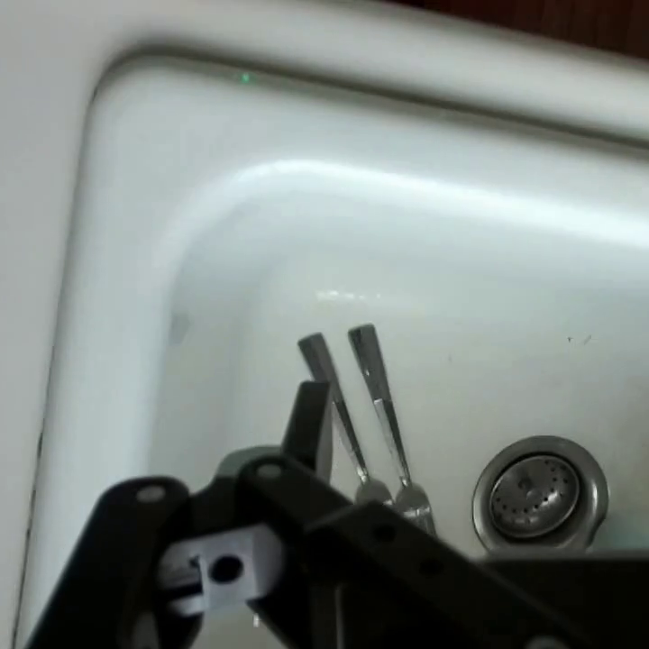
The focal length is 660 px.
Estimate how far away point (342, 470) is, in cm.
49.7
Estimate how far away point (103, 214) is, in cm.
28.0
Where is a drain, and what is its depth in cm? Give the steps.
Pixel: (534, 497)
Opposite edges: (474, 493), (606, 492)
Size in the image = √((606 - 474)² + (493 - 492)²) = 132 px
Physical size ≈ 11.0 cm
Depth = focal length × physical size / size in the image = 660 × 11.0 / 132 = 55.0 cm
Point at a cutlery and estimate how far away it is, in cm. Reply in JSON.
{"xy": [374, 374], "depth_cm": 49.2}
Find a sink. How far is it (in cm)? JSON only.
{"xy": [383, 136], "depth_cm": 28.7}
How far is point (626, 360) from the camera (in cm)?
51.9
